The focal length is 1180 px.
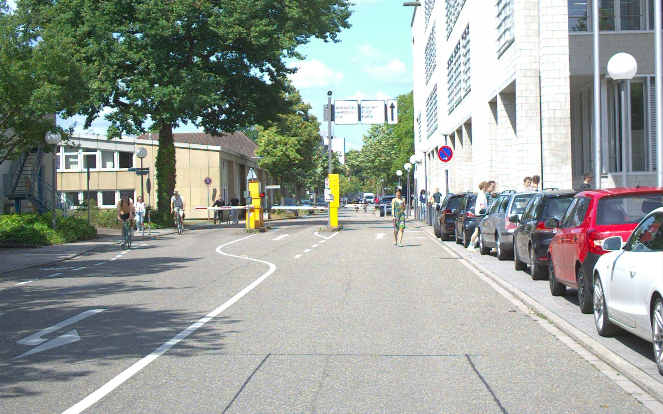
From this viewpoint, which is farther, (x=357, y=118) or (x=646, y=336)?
(x=357, y=118)

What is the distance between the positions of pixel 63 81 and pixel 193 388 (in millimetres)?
33130

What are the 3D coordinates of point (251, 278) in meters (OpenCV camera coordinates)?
(-1.45, 1.41, 22.12)

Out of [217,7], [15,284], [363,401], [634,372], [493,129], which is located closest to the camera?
[363,401]

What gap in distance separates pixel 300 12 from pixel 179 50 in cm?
732

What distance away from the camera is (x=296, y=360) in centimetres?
1121

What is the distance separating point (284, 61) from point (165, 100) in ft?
22.9

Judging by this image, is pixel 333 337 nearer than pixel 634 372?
No

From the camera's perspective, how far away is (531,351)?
1179cm

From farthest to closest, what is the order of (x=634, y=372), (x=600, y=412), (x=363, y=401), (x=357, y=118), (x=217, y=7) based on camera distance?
(x=217, y=7), (x=357, y=118), (x=634, y=372), (x=363, y=401), (x=600, y=412)

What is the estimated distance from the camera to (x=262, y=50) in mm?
58715

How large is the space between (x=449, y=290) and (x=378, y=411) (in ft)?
34.9

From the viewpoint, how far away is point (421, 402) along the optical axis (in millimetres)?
8840

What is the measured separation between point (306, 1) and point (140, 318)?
43.8 metres

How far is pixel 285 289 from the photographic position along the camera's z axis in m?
19.5

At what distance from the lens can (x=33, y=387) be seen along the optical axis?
9780 millimetres

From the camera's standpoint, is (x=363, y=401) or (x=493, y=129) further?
(x=493, y=129)

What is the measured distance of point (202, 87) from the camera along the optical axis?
56193mm

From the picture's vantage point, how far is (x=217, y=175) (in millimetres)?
78424

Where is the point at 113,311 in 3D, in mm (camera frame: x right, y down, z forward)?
(-2977, 1492, 16311)

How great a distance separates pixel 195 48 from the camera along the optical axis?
203 feet

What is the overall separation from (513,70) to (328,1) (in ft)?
66.2

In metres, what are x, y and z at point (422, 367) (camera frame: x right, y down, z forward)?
(0.84, 1.48, 10.73)
